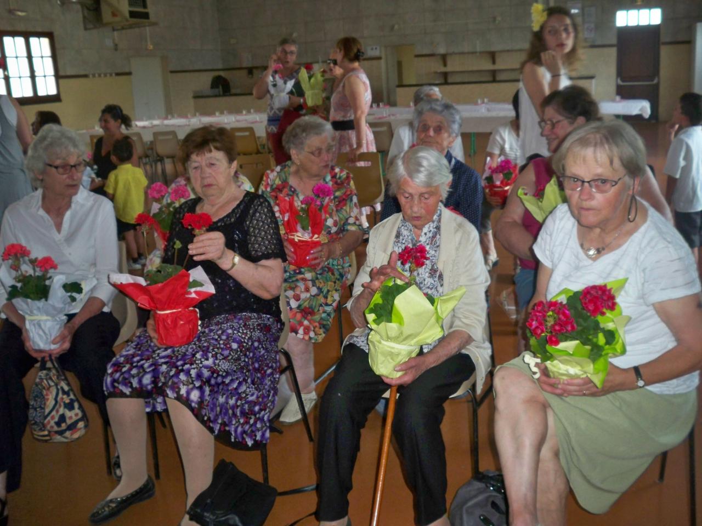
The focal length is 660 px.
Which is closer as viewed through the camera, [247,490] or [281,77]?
[247,490]

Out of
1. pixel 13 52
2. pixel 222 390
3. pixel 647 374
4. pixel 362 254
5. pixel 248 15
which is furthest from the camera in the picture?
pixel 248 15

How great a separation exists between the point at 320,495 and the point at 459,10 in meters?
16.5

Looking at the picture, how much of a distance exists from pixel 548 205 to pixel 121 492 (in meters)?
1.93

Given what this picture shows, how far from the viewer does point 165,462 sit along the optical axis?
113 inches

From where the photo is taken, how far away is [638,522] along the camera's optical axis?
2303 millimetres

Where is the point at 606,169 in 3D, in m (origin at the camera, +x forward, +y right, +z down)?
(1.90, 0.73, -0.27)

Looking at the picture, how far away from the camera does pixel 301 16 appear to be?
18.0m

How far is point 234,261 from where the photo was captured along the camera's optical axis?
7.79 feet

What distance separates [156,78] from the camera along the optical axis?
663 inches

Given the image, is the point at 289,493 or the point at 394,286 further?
the point at 289,493

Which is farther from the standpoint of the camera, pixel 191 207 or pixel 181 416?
pixel 191 207

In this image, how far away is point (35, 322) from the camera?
2.59 metres

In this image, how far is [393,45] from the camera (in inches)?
687

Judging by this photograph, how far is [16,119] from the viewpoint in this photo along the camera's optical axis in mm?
4438

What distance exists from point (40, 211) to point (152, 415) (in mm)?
1013

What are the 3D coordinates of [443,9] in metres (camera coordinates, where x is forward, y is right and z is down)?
(16.84, 2.35, -6.47)

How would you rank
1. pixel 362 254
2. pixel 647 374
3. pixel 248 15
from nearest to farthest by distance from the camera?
pixel 647 374 < pixel 362 254 < pixel 248 15

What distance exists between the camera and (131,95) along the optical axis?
16312 mm

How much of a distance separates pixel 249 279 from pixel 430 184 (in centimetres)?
74

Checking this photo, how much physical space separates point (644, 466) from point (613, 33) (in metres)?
15.9

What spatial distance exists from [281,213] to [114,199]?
294 centimetres

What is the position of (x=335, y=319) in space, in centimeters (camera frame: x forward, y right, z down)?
(458, -10, 39)
